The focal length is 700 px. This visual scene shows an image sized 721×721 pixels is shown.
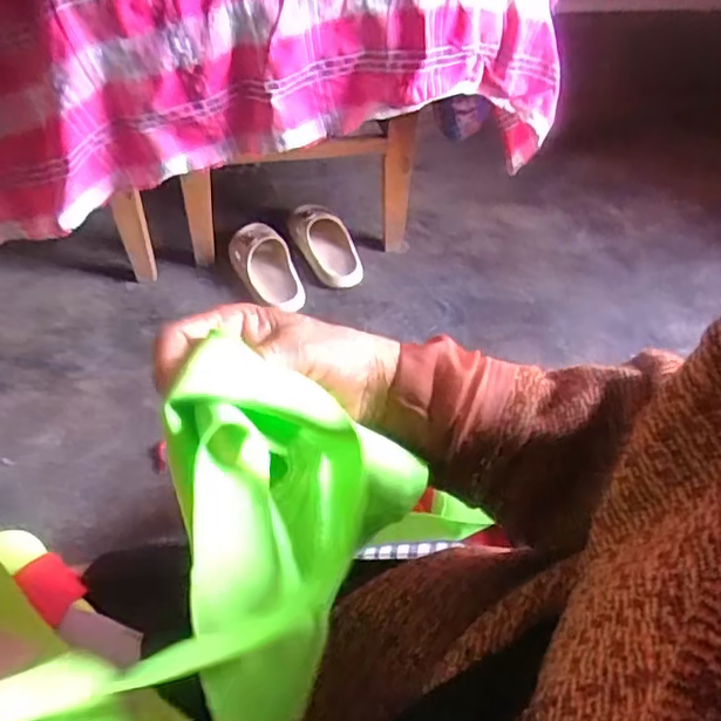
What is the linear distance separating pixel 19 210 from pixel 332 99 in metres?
0.487

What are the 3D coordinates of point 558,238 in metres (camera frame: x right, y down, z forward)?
(0.382, -0.235, 1.334)

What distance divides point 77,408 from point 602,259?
0.938 meters

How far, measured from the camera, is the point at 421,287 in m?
1.247

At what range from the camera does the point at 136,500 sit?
948 millimetres

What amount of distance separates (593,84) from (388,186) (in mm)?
683

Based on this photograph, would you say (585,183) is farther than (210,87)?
Yes

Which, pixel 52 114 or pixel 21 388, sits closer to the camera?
pixel 52 114

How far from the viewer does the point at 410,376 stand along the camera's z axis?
37.7cm

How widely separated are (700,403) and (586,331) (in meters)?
0.935

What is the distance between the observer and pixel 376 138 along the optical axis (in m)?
1.117

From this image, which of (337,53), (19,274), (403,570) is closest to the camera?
(403,570)

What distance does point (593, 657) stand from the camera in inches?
9.86

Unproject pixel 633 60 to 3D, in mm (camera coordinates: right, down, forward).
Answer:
(626, -688, 1576)

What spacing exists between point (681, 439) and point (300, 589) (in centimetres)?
17.2

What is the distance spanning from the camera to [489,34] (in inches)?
35.36

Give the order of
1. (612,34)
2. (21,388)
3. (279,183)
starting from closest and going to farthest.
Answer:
1. (21,388)
2. (279,183)
3. (612,34)

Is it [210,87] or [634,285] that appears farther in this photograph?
[634,285]

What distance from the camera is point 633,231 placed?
1.361 metres

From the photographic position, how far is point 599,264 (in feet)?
4.193

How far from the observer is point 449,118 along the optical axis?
1024 mm

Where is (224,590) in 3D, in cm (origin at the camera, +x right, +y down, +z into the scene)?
(-5.4, 9.1, 28.1)

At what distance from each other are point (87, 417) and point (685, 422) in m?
0.927
